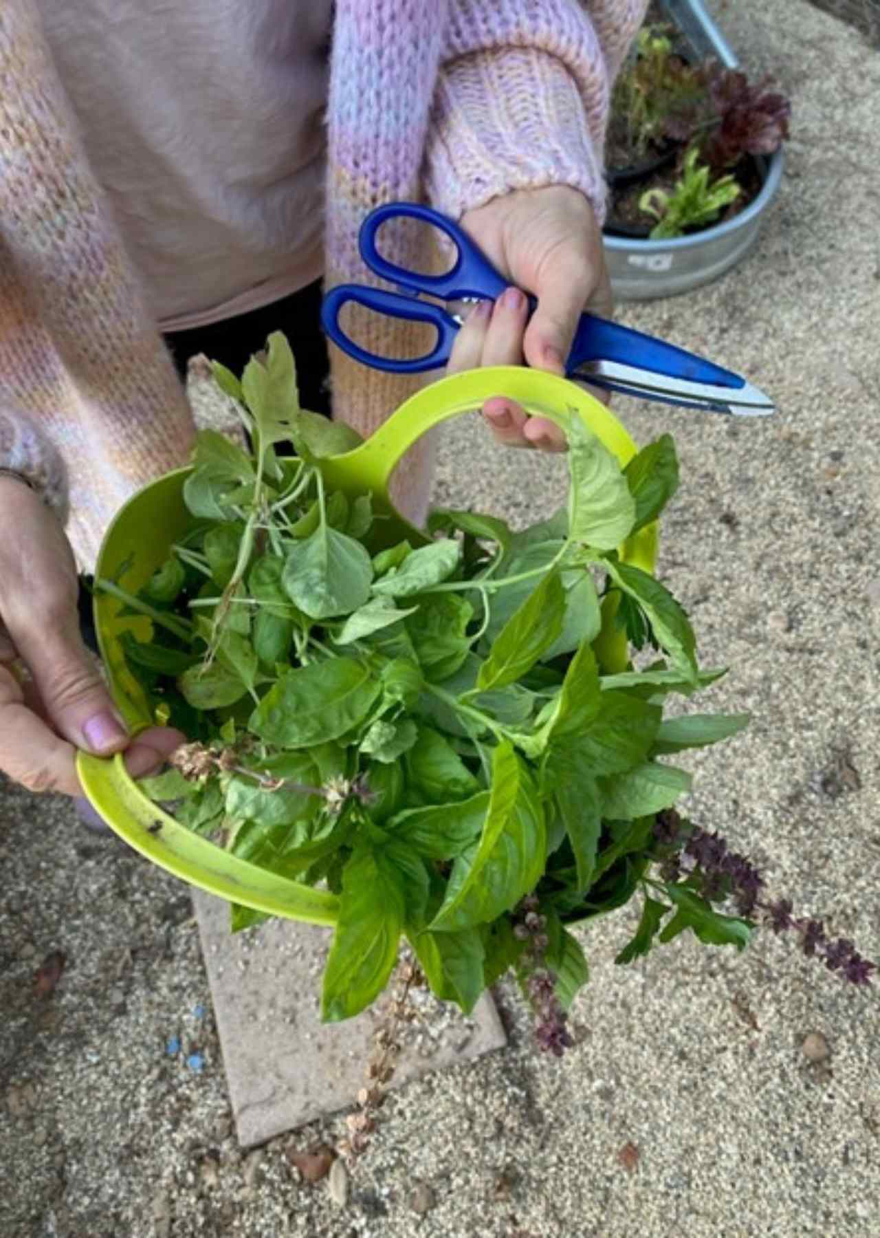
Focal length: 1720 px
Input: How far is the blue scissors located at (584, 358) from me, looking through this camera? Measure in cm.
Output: around 82.0 cm
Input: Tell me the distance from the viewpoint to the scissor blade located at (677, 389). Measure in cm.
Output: around 82.1 cm
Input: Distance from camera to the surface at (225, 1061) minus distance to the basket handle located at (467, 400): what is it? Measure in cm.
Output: around 44.2 cm
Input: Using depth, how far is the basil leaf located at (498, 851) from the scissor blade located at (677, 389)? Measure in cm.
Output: around 28.4 cm
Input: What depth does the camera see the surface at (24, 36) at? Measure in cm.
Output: around 76.7 cm
